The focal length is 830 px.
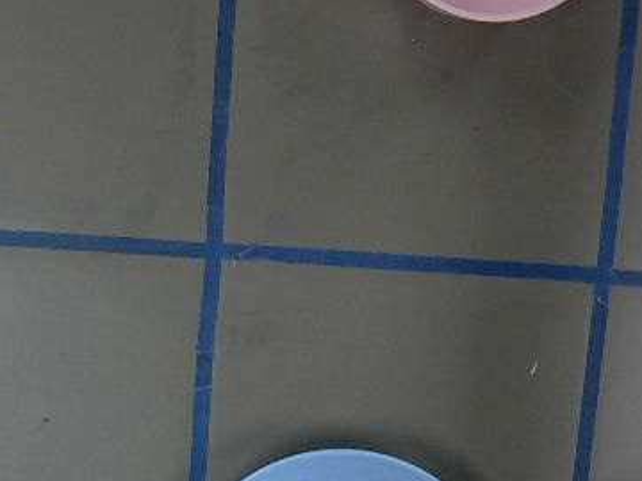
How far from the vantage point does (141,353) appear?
493 millimetres

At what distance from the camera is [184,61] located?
0.489 m

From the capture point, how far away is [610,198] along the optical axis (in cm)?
52.5

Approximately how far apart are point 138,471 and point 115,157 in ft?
0.629

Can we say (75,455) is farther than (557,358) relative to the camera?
No

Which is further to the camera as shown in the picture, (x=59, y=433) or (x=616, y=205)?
(x=616, y=205)

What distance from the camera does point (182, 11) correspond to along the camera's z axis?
487 mm

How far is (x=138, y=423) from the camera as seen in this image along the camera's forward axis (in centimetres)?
49.5

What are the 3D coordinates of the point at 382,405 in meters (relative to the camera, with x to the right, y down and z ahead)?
(0.038, 0.102, 0.514)

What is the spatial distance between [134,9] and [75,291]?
0.556 ft

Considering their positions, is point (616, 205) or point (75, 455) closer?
point (75, 455)

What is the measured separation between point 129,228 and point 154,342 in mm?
71

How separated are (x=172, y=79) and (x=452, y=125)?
0.169m

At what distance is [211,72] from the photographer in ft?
1.611

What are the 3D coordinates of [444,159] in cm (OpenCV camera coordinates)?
(7.4, -4.8, 51.1)

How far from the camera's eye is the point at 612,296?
1.734 ft

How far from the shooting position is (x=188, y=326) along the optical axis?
1.628 feet

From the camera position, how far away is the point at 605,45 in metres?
0.520

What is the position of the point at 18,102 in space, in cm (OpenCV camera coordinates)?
(-17.7, -8.1, 47.7)

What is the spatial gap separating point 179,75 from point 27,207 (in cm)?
11.9

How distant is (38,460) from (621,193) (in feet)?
1.284
